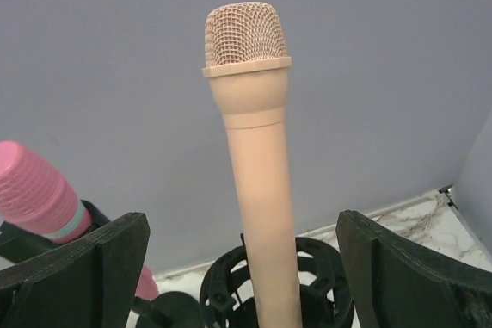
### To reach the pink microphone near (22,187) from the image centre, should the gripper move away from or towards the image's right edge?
away from

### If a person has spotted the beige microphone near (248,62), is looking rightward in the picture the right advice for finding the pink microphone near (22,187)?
no

